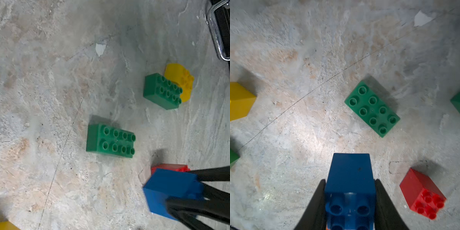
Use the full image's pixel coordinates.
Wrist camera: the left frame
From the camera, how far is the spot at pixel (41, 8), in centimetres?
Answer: 24.3 cm
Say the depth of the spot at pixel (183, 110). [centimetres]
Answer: 44.8 cm
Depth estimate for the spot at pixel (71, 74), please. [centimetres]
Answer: 26.5 cm
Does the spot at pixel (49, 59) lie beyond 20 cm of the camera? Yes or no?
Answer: Yes
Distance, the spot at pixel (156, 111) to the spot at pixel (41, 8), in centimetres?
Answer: 22.7 cm
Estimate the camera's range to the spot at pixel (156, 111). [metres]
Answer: 0.387 m
